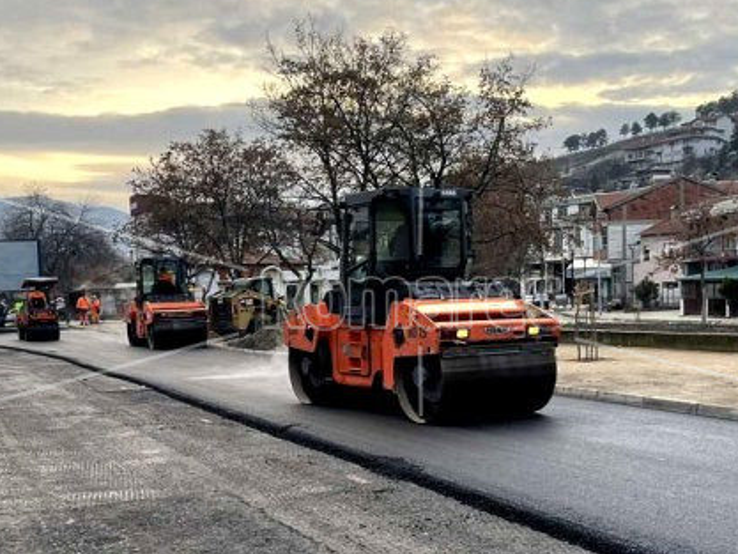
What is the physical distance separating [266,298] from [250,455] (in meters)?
24.9

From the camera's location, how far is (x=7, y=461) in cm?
986

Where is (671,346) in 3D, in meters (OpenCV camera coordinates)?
(7.23, 1.65, 23.08)

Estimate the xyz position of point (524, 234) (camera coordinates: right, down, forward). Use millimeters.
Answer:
(4378, -1192, 27376)

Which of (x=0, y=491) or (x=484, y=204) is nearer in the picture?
(x=0, y=491)

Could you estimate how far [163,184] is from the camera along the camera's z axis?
39228mm

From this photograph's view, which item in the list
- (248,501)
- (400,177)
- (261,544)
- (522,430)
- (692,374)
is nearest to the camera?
(261,544)

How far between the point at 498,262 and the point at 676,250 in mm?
20387

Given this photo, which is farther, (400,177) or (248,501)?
(400,177)

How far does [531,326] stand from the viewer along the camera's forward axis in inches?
449

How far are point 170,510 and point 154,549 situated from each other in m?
1.07

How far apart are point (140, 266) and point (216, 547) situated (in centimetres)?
2588

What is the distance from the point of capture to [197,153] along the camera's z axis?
128 ft

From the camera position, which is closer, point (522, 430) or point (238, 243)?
point (522, 430)

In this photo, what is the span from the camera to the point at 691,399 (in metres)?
13.0

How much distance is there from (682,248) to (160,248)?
1042 inches

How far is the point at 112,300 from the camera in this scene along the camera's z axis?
74.6 m

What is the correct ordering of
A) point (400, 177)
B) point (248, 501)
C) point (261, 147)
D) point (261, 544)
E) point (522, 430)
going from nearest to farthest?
1. point (261, 544)
2. point (248, 501)
3. point (522, 430)
4. point (400, 177)
5. point (261, 147)

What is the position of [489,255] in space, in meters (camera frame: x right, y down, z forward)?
(4.16, -0.73, 33.68)

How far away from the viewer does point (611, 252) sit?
71.9 metres

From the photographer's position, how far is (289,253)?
2102 inches

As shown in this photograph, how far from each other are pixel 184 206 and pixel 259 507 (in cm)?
3206

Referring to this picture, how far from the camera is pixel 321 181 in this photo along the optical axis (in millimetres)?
27848
